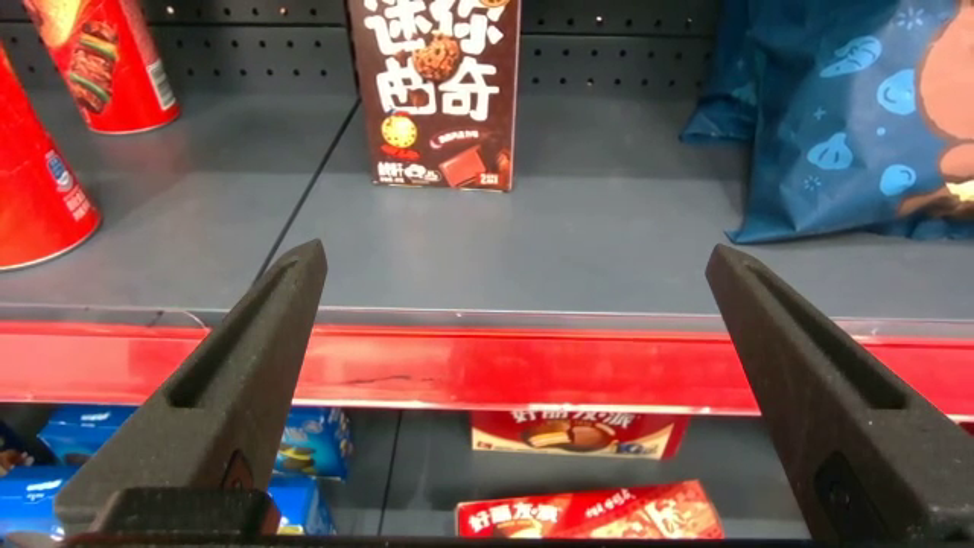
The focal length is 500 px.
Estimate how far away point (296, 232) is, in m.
0.293
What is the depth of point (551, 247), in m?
0.281
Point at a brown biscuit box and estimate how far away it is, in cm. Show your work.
Pixel: (434, 44)
Opposite edges: (361, 95), (515, 95)
Size in pixels = 515 - 361 = 154 px
Actual size: about 9.2 cm
Distance = focal length * actual size / size in pixels = 500 * 9.2 / 154 = 29.9 cm
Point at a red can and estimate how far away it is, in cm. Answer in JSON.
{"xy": [96, 37], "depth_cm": 34.6}
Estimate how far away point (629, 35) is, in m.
0.444
